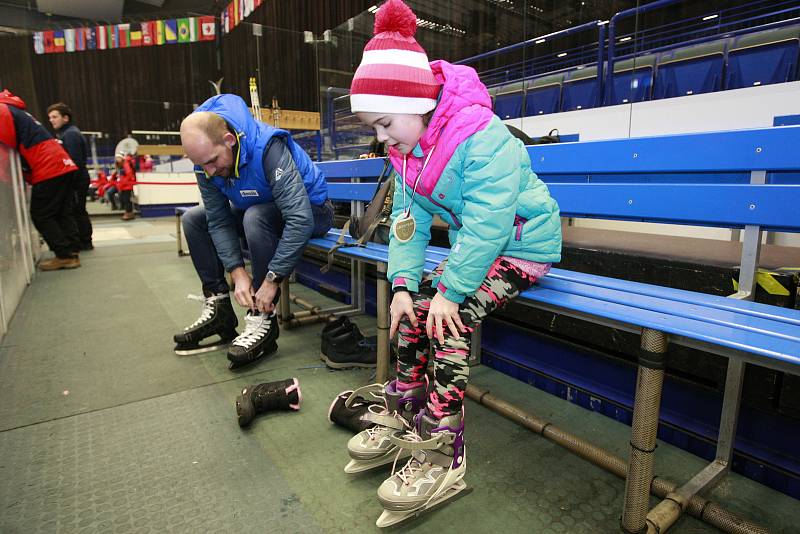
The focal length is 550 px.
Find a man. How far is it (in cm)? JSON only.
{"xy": [251, 212], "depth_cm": 201.9}
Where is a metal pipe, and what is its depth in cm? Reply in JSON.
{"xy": [383, 325], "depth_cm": 172.7}
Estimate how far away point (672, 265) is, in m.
1.509
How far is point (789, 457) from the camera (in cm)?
130.1
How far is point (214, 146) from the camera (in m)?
1.808
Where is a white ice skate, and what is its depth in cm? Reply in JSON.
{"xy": [425, 470], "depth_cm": 126.9}
